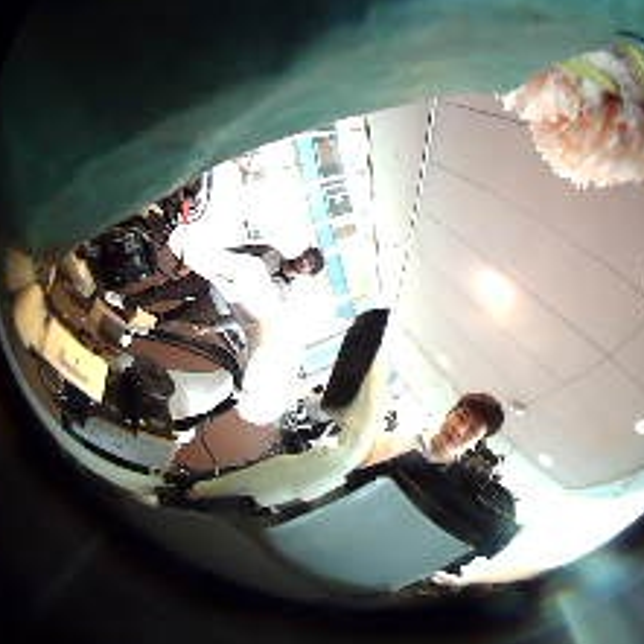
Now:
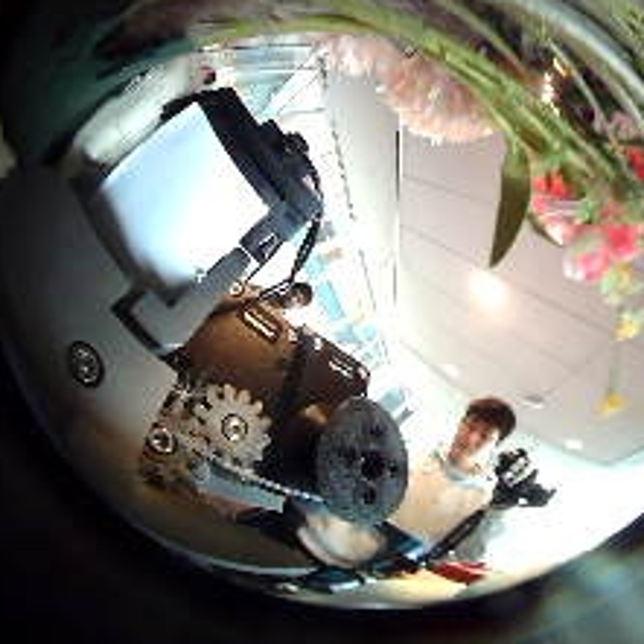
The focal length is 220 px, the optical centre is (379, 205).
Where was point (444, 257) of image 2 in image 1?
[457, 248]
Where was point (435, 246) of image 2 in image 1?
[450, 235]
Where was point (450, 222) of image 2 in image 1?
[469, 214]
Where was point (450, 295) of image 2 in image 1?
[456, 286]
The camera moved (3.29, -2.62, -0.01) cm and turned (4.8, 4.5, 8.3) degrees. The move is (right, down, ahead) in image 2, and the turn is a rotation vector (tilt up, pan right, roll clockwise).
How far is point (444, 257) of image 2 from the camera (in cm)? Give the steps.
Match in image 1: (457, 248)
Lens distortion: small
Corrected for the turn = (457, 248) rotated by (-4.8, -4.5, -8.3) degrees = (446, 256)
Disparity in x = 446 - 444 = 2 px, too small to triangulate
Depth ≈ 213.0 cm
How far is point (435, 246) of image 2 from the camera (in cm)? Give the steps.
Match in image 1: (450, 235)
Lens distortion: small
Corrected for the turn = (450, 235) rotated by (-4.8, -4.5, -8.3) degrees = (437, 244)
Disparity in x = 437 - 435 = 2 px, too small to triangulate
Depth ≈ 218.7 cm
